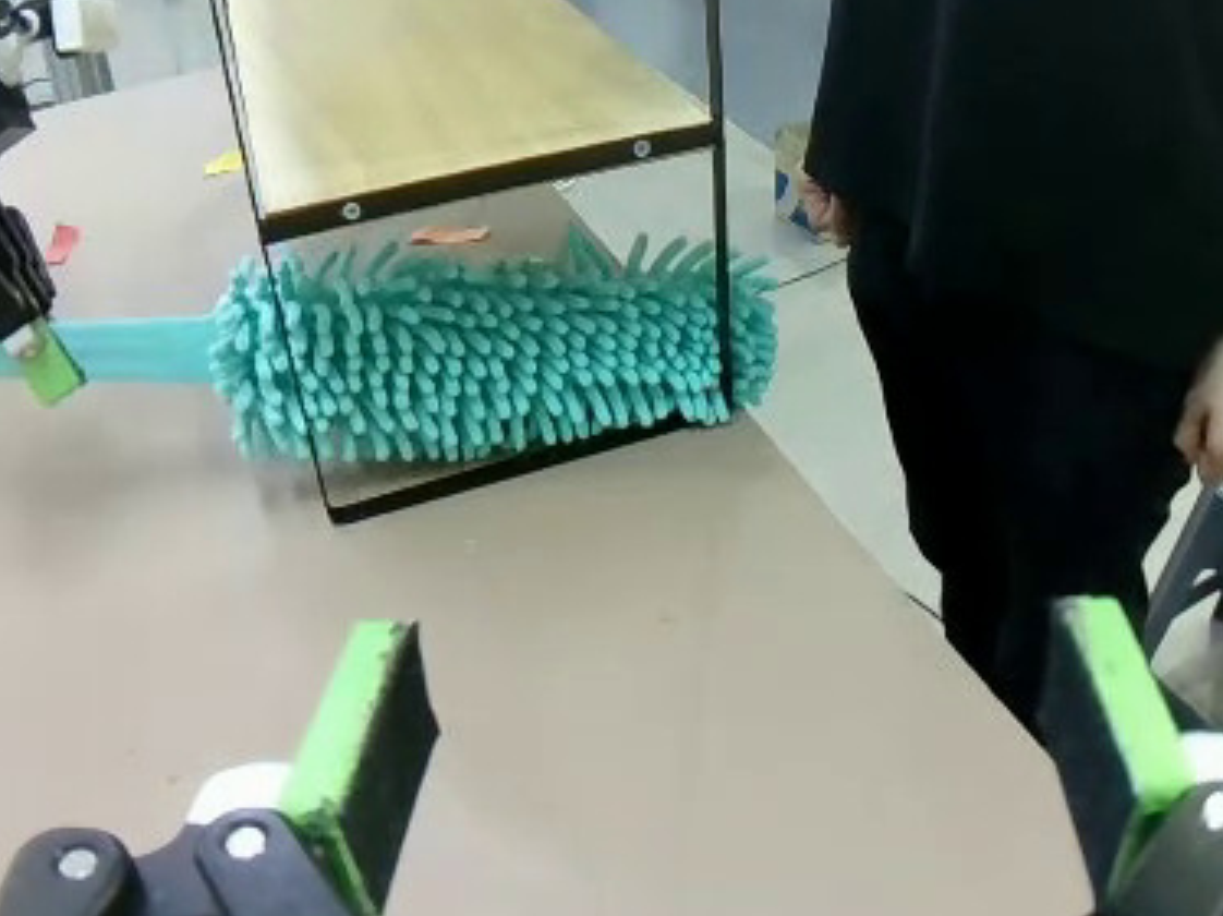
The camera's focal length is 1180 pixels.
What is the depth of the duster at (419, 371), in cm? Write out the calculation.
True span ≈ 10.1 cm
Opposite edges: (411, 255), (426, 461)
Apparent span = √((426 - 411)² + (461 - 255)²) = 207 px
Distance = focal length × true span / apparent span = 1180 × 10.1 / 207 = 57.6 cm
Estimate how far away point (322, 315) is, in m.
0.530
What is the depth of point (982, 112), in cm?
64.1
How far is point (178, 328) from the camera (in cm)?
52.7
